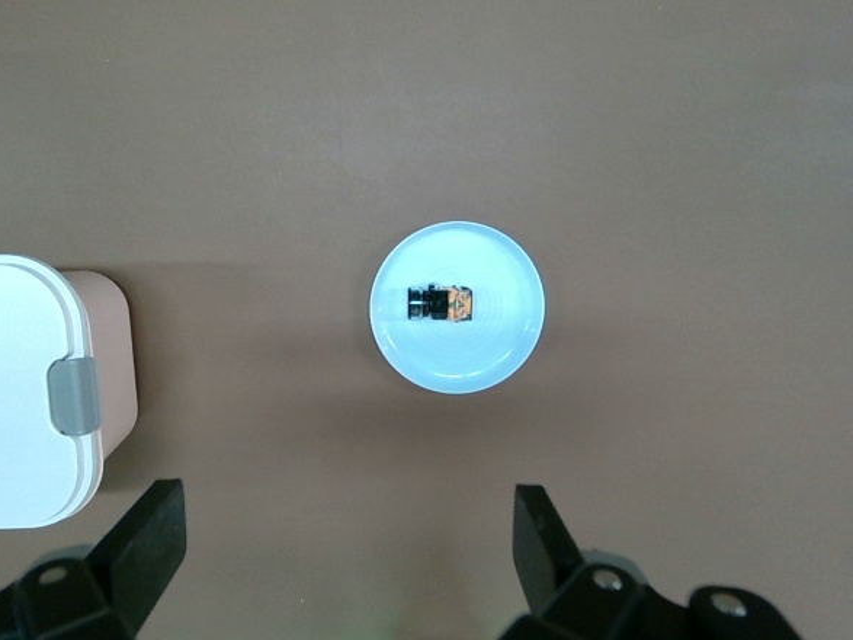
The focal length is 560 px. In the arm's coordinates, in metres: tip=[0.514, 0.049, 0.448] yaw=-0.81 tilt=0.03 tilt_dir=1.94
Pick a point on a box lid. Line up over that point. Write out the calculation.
Box lid: pixel (12, 410)
Where the gripper would land: (388, 305)
Error right in the image ≈ -0.319 m
Error up in the image ≈ -0.069 m
Image right, in the arm's axes = (cos(yaw), sin(yaw)) = (cos(-0.81), sin(-0.81)) = (0.689, -0.724)
Image up, in the arm's axes = (-sin(yaw), cos(yaw)) = (0.724, 0.689)
Move = error right × image right + error up × image up = -0.319 × (0.689, -0.724) + (-0.069) × (0.724, 0.689) = (-0.270, 0.183) m
Target = tip + move = (0.514, 0.049) + (-0.270, 0.183) = (0.244, 0.232) m
Length of the move = √((-0.270)² + 0.183²) = 0.326 m
Lined up to begin with (within 0.02 m)? 0.326 ≥ 0.02, so no
